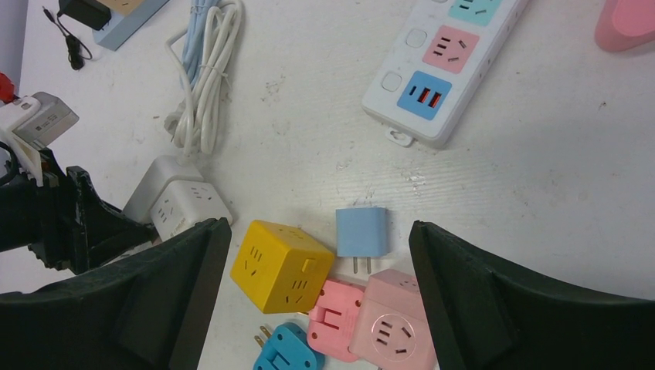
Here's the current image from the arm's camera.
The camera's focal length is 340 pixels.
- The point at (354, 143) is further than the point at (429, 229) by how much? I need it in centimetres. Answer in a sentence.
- The depth gap between the point at (429, 229) and the farther point at (354, 143) is 20 cm.
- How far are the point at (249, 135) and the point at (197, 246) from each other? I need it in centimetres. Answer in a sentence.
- Between the point at (249, 135) and the point at (197, 246), the distance is 28 cm.
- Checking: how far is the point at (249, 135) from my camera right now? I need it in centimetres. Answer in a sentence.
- The point at (249, 135) appears at a camera distance of 39 cm.
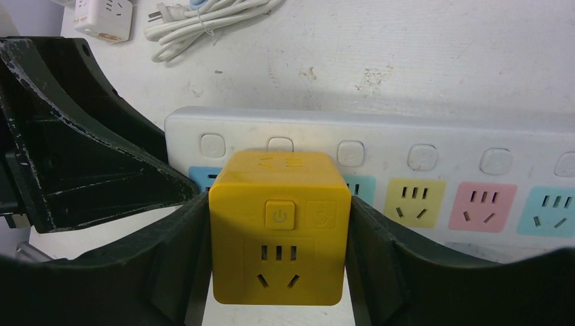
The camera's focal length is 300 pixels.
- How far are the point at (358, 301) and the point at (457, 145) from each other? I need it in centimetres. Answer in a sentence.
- Between the point at (358, 301) and the point at (457, 145), the distance is 11 cm.
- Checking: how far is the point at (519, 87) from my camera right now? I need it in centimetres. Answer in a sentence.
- The point at (519, 87) appears at a camera distance of 23 cm.
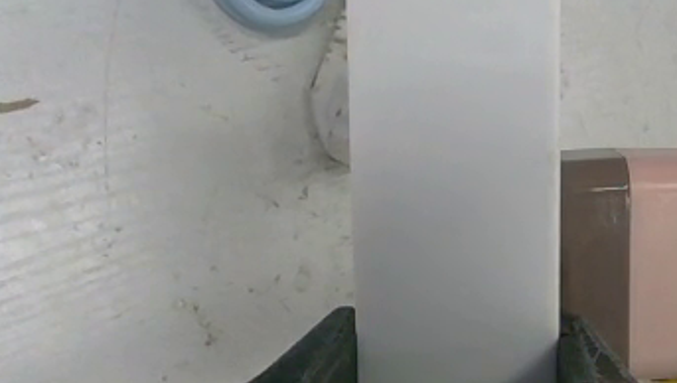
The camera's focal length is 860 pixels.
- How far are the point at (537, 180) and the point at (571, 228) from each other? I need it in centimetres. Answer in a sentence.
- Between the point at (537, 180) and the point at (571, 228), the distance is 3 cm.
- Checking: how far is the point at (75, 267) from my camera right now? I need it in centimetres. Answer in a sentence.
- The point at (75, 267) appears at a camera distance of 31 cm.
